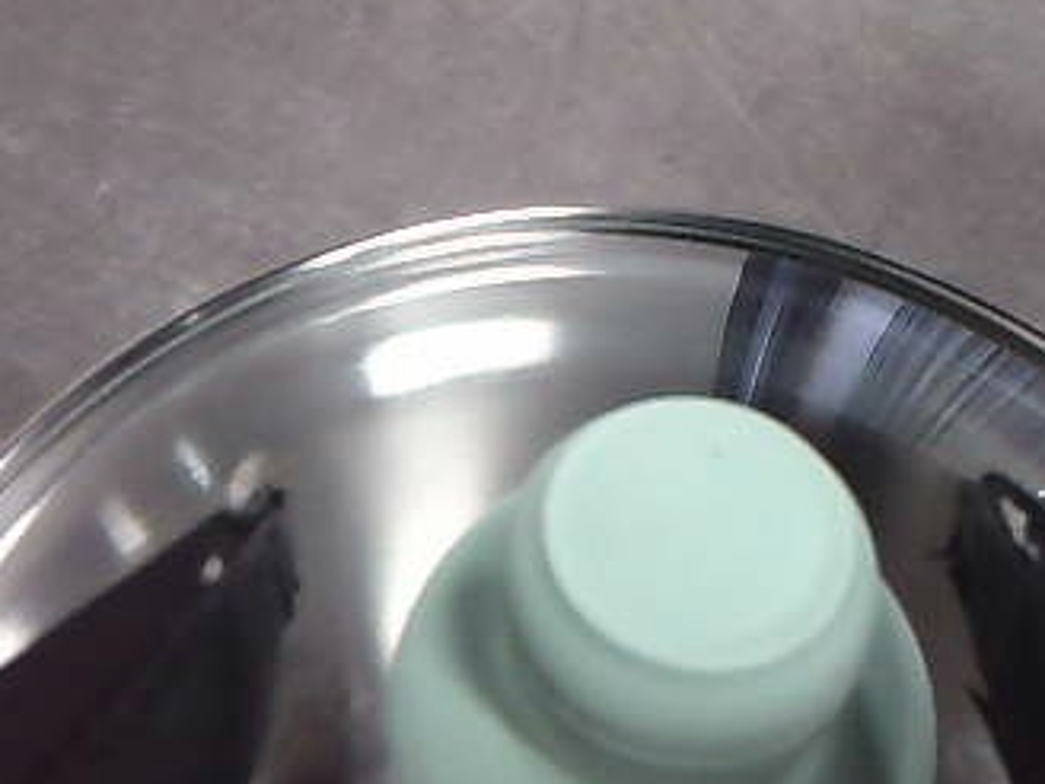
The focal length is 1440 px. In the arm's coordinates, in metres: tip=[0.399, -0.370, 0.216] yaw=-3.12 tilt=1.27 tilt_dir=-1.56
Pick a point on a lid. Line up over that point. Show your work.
Lid: at (390, 377)
Where the gripper would land: (641, 528)
Error right in the image ≈ -0.031 m
Error up in the image ≈ 0.054 m
Image right, in the arm's axes = (cos(yaw), sin(yaw)) = (cos(-3.12), sin(-3.12)) = (-1.000, -0.022)
Image up, in the arm's axes = (-sin(yaw), cos(yaw)) = (0.022, -1.000)
Move = error right × image right + error up × image up = -0.031 × (-1.000, -0.022) + 0.054 × (0.022, -1.000) = (0.032, -0.053) m
Target = tip + move = (0.399, -0.370) + (0.032, -0.053) = (0.431, -0.423) m
Length of the move = √(0.032² + (-0.053)²) = 0.062 m
Already lined up (within 0.02 m)? 0.062 ≥ 0.02, so no
